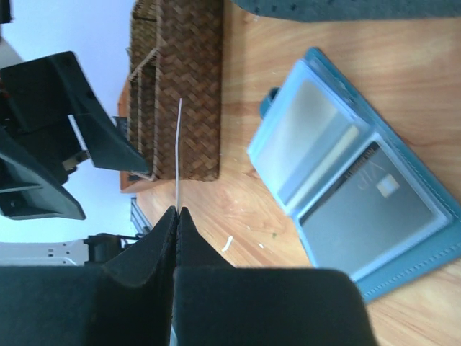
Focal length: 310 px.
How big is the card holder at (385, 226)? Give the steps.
Real span ≈ 14.6 cm
Edges: (270, 105), (422, 274)
Apparent span = √((422 - 270)² + (274 - 105)²) = 227 px
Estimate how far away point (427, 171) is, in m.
0.152
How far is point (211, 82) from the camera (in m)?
0.364
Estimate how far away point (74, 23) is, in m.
0.798
